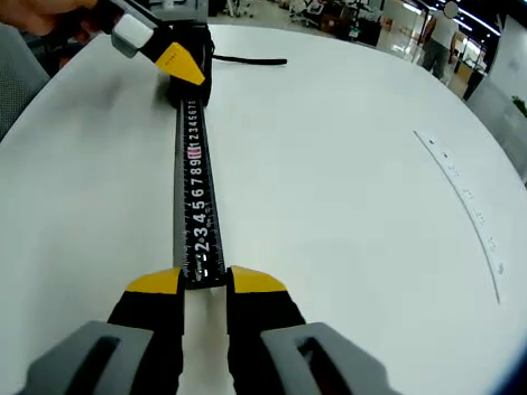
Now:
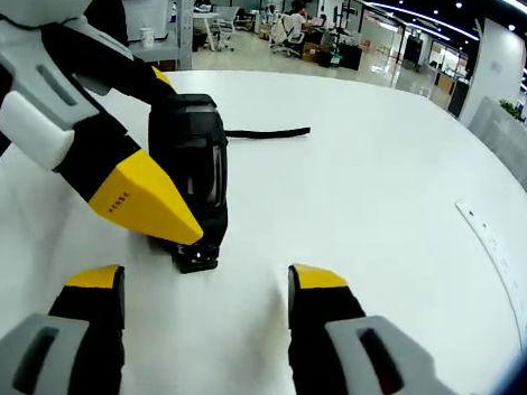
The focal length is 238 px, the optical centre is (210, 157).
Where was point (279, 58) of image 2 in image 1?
[297, 27]
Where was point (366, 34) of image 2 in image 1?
[388, 12]
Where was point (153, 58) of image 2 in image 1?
[172, 18]
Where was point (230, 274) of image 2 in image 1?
[213, 121]
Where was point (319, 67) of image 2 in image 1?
[336, 39]
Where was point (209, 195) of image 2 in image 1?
[201, 66]
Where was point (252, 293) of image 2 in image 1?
[225, 130]
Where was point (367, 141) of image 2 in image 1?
[338, 76]
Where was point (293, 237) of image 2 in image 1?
[258, 110]
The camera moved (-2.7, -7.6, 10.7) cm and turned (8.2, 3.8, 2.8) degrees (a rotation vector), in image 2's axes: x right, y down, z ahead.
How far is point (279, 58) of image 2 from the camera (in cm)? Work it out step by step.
In image 1: (297, 27)
Lens distortion: too large to triangulate
Estimated depth ≈ 401.3 cm
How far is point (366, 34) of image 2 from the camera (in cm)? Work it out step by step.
In image 1: (388, 12)
Lens distortion: too large to triangulate
Estimated depth ≈ 435.4 cm
